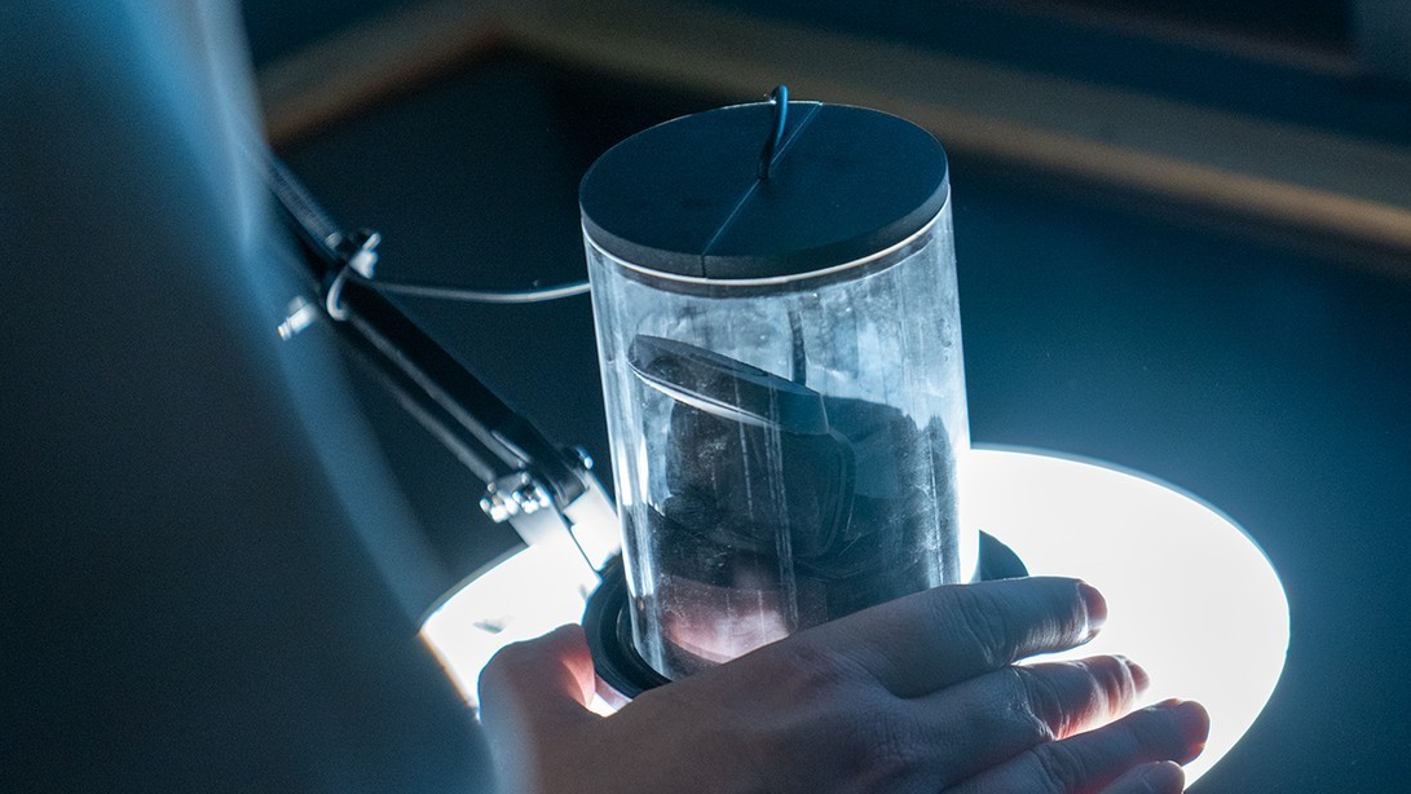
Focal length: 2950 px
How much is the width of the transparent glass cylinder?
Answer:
10.5 cm
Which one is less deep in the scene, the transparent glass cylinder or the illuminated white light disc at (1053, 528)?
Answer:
the transparent glass cylinder
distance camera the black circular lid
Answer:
68.1 cm
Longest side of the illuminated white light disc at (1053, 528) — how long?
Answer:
22.9 cm
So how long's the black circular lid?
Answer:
8.6 cm
